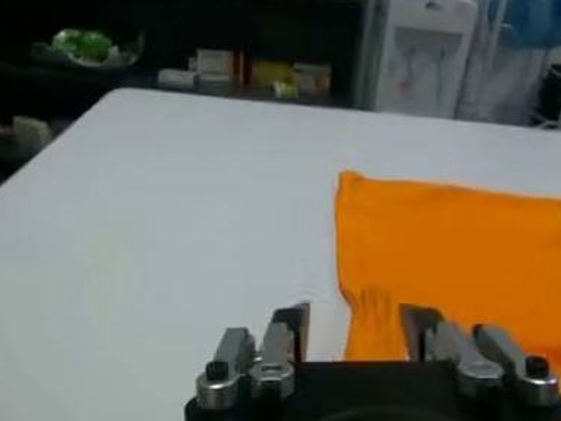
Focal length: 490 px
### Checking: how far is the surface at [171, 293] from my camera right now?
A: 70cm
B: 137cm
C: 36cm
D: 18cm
C

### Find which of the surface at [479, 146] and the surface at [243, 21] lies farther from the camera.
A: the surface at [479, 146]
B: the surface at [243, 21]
B

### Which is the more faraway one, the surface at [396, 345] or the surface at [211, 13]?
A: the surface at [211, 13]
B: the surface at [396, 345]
A

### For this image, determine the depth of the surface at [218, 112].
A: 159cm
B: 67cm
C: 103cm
B

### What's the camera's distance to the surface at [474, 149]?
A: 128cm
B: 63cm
B

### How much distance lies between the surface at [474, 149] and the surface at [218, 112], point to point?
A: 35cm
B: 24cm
A

